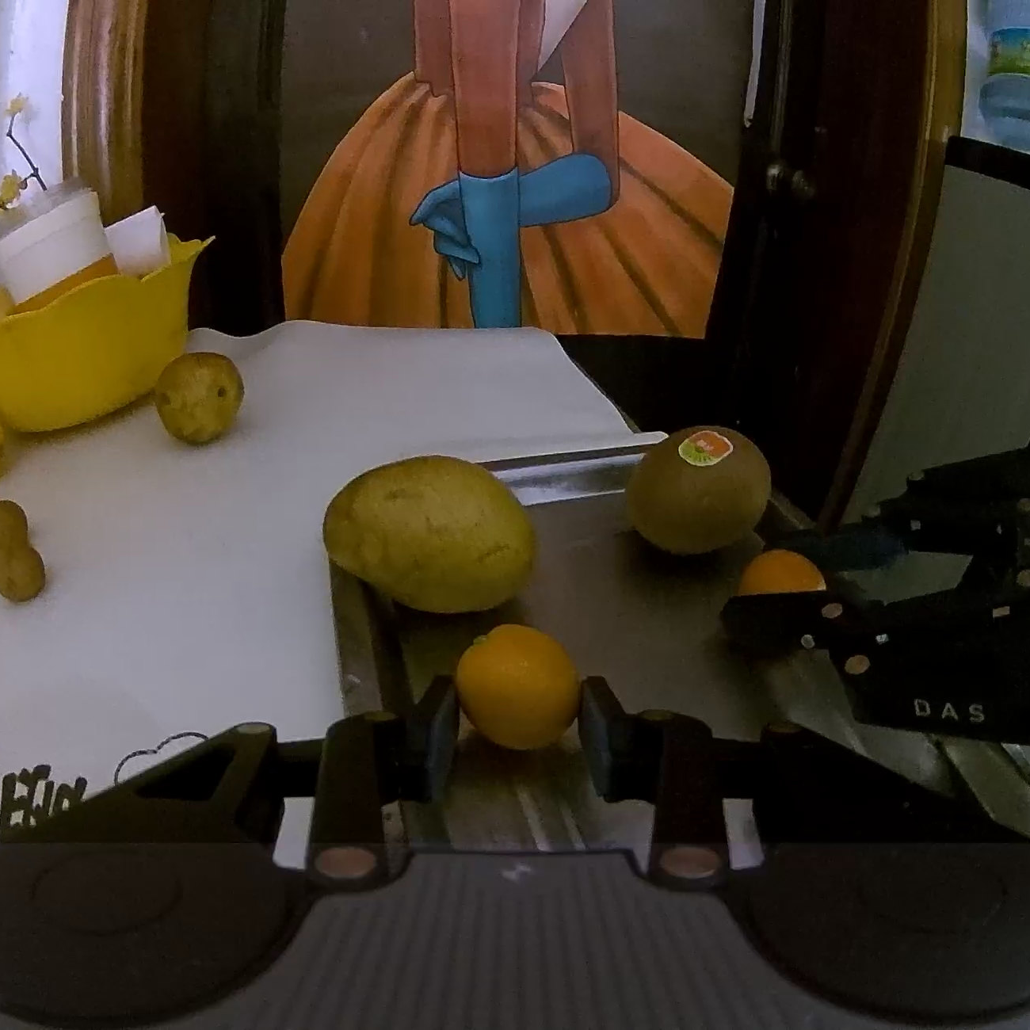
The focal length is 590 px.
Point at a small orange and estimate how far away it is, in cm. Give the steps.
Location: (514, 677)
Edge pixels: (484, 636), (554, 741)
Apparent size = sqrt((554 - 484)^2 + (741 - 636)^2) = 126 px
Actual size: about 3.4 cm
Distance from the camera = focal length * actual size / apparent size = 590 * 3.4 / 126 = 15.9 cm
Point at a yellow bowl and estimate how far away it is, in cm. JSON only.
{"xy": [66, 363], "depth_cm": 26.1}
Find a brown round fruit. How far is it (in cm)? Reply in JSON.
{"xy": [17, 574], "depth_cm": 18.3}
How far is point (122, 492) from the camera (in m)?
0.26
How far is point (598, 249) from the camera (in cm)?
69.8
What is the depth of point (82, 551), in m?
0.22
